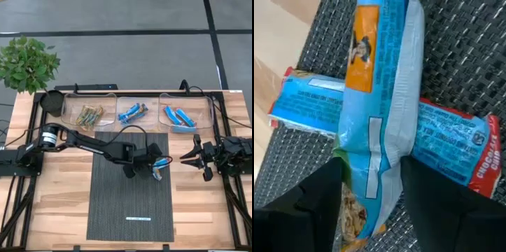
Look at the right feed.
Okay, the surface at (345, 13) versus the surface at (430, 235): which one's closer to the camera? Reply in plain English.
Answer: The surface at (430, 235) is closer.
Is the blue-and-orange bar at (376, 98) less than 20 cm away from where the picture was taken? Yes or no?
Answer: yes
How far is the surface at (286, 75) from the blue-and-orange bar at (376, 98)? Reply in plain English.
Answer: About 6.8 cm.
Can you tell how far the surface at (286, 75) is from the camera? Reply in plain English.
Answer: The camera is 12.9 cm from the surface at (286, 75).
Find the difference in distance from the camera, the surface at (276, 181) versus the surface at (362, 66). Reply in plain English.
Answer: The surface at (276, 181) sits 8.4 cm further back.
